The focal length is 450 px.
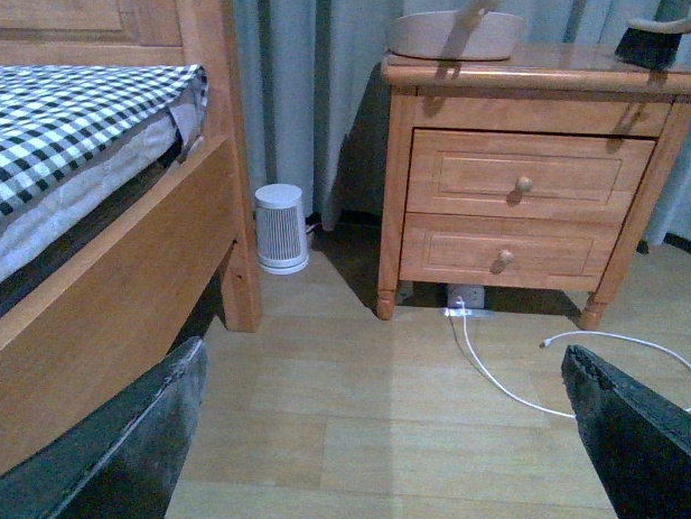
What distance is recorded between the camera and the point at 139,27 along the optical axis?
626 millimetres

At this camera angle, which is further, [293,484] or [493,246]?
[493,246]

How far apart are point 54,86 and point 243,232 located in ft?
1.160

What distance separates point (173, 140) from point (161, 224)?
13.4 cm

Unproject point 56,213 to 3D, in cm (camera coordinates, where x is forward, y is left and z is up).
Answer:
(32.8, 21.4, 3.4)

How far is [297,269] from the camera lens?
3.713ft

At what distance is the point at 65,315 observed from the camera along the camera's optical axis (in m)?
0.309

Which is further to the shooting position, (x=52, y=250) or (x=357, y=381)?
(x=357, y=381)

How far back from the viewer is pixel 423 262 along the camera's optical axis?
89.4 centimetres

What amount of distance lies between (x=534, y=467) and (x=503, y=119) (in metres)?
0.540

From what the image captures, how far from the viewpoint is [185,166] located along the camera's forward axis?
55.3 cm

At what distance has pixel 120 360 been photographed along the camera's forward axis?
37.7cm

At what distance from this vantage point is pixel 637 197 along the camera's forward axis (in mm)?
769

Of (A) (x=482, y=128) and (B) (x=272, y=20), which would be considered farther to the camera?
(B) (x=272, y=20)

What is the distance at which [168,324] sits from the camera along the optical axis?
1.549ft

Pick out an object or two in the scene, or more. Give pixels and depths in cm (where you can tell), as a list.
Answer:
- white cable (505, 391)
- beige dustpan (456, 33): 66.9 cm
- small white heater (280, 228): 105.3 cm
- checked mattress (66, 123): 36.9 cm
- small black-bristled brush (659, 39): 67.1 cm

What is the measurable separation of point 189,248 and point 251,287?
33.9 centimetres

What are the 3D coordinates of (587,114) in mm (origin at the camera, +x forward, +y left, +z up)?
(709, -385, 230)
